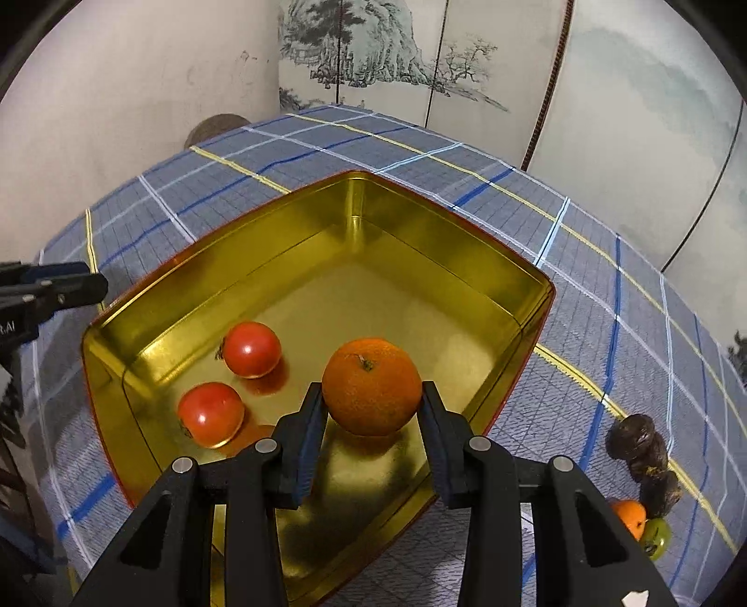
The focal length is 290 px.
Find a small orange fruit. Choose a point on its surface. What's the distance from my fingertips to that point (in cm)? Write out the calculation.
Where the fingertips would meet: at (373, 395), depth: about 12.9 cm
Small orange fruit: at (372, 386), depth: about 9.9 cm
Forward = object depth - fingertip depth = 9.9 - 12.9 = -3.0 cm
Right of the fingertips: about -0.1 cm
Down from the fingertips: about -1.2 cm
Total distance = sqrt(forward^2 + right^2 + down^2) = sqrt((-3.0)^2 + (-0.1)^2 + (-1.2)^2) = 3.2 cm
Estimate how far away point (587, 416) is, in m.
0.15
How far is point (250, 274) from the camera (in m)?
0.19
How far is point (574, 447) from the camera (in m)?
0.14
